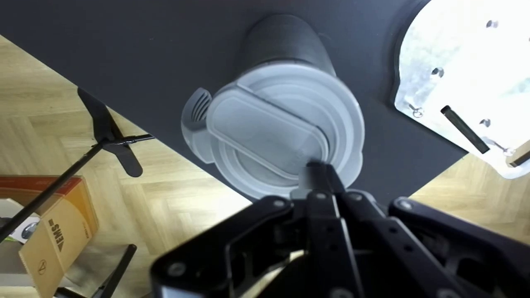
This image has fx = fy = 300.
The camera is 388 millimetres above the work surface.
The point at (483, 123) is 20 millimetres above the work surface.
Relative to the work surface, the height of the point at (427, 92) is 19 millimetres.
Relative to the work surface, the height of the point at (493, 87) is 19 millimetres.
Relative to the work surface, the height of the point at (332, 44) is 0 millimetres.
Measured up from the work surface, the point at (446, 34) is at 18 millimetres.
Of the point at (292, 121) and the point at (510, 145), the point at (292, 121) is higher.
